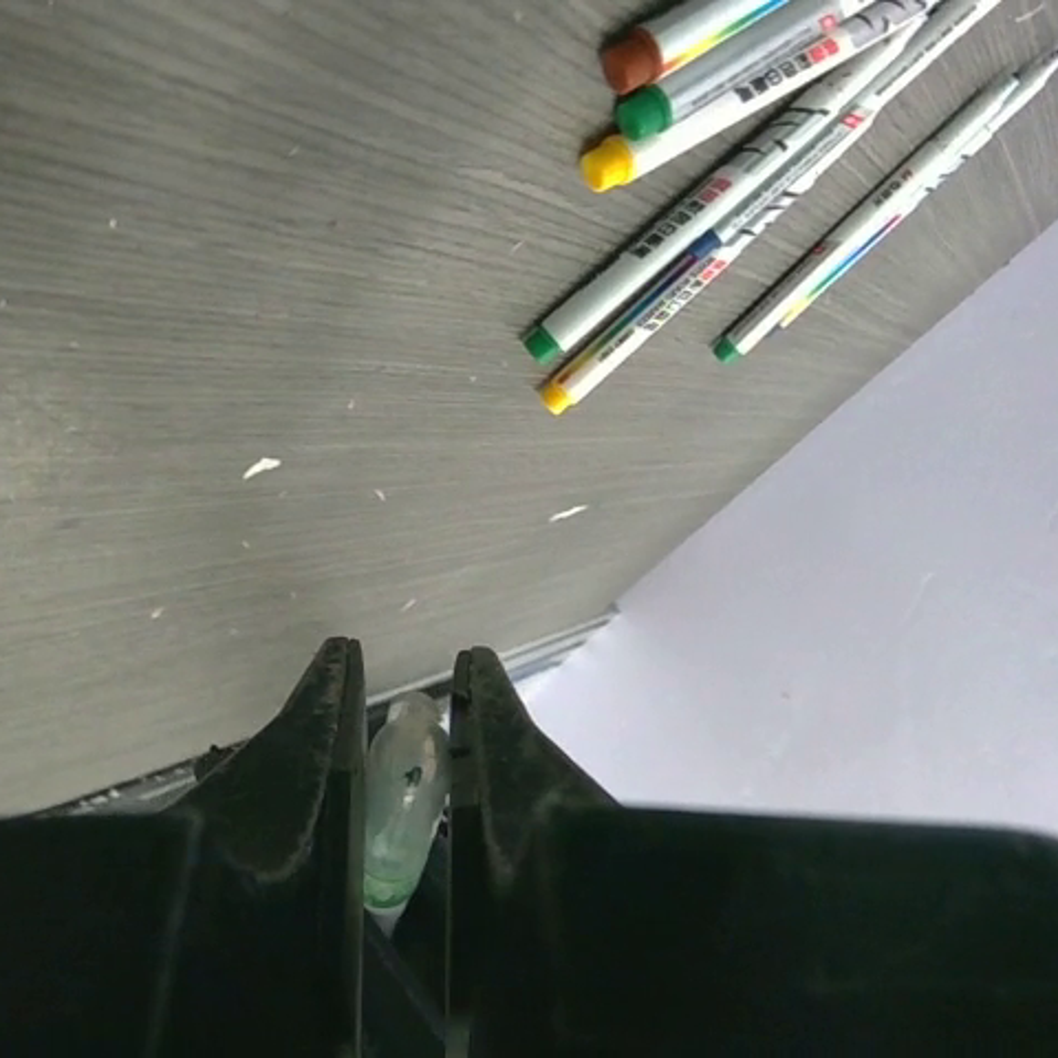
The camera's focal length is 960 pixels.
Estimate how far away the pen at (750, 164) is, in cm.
23.8
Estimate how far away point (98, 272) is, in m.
0.155
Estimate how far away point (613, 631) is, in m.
0.782
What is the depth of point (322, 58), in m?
0.146
